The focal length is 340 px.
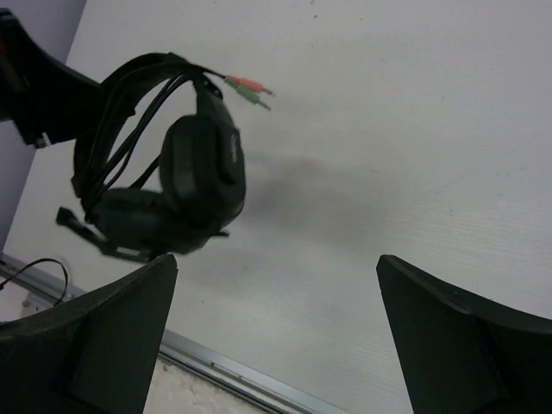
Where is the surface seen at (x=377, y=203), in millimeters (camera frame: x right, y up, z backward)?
(114, 7, -397)

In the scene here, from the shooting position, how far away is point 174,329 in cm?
47.7

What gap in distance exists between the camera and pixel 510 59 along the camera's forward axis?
37.1 cm

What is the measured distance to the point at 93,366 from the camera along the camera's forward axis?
84 millimetres

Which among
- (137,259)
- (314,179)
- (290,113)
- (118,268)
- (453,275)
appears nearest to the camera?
(137,259)

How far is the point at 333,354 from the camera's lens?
15.06 inches

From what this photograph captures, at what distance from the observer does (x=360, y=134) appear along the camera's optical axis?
1.391 ft

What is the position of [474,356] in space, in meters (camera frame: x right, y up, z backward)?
(0.045, -0.034, -0.077)

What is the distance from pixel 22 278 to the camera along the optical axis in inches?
25.18

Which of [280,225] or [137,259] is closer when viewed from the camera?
[137,259]

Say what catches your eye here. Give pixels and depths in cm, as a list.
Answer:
- headphones (185,181): 23.1 cm

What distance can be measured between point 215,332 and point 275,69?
38.2cm

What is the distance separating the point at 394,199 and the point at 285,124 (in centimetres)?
18.4

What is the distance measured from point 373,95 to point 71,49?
26.87 inches

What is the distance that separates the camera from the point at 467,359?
0.263 ft

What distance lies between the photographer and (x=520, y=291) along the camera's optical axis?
323mm

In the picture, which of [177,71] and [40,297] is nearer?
[177,71]

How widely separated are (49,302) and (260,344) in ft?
1.36
